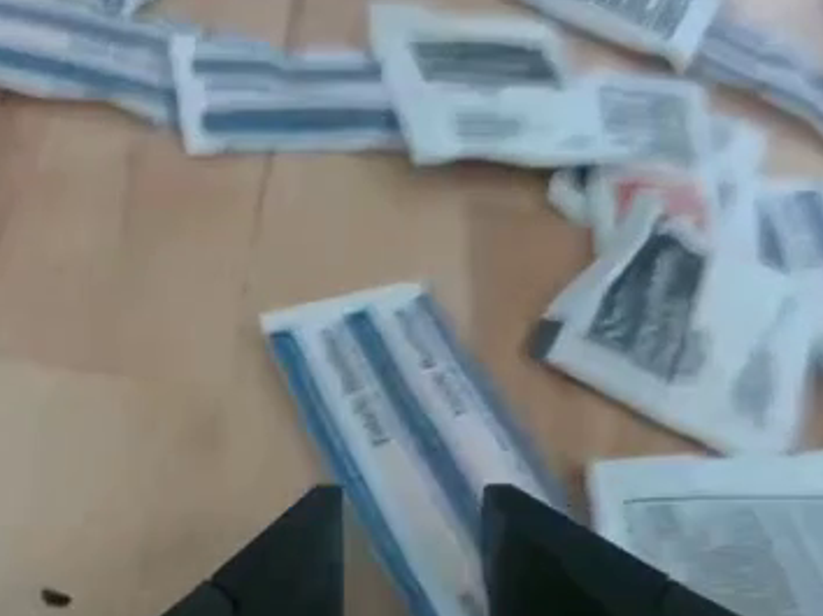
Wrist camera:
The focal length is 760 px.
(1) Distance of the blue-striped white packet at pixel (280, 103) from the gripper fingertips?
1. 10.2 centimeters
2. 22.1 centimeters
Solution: 1. 10.2 centimeters
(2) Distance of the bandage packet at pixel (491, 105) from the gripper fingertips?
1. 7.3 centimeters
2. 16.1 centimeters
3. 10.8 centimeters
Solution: 3. 10.8 centimeters
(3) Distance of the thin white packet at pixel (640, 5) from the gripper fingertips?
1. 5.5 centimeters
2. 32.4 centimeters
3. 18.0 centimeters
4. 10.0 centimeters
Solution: 3. 18.0 centimeters
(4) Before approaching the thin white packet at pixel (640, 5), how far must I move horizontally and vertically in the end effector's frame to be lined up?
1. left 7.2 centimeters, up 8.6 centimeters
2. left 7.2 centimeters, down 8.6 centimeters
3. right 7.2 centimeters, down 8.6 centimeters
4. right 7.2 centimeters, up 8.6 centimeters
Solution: 4. right 7.2 centimeters, up 8.6 centimeters
